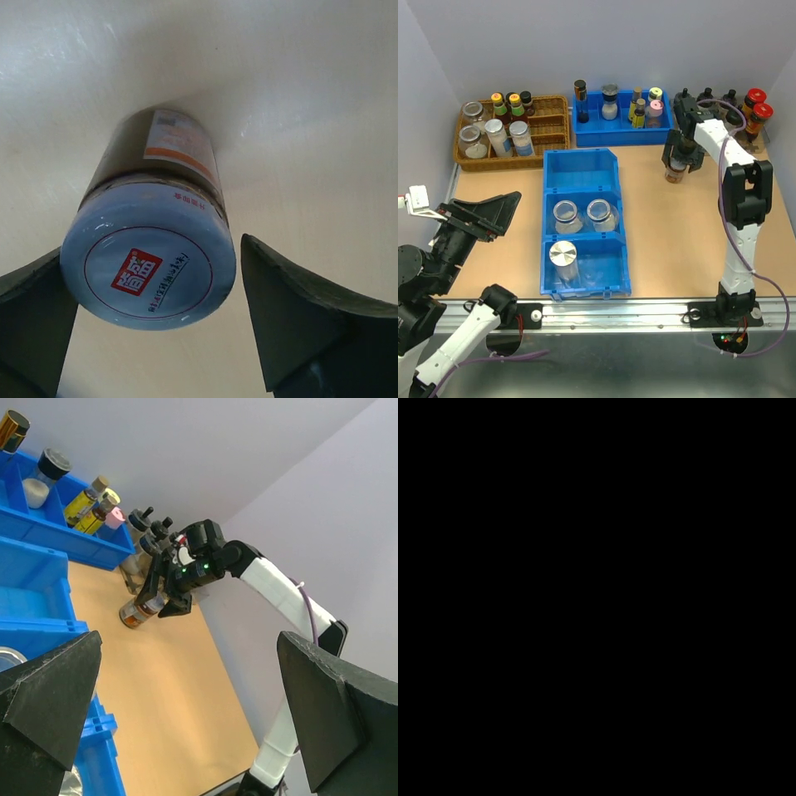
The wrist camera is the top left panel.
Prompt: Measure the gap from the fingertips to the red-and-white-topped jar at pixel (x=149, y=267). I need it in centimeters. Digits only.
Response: 4.7

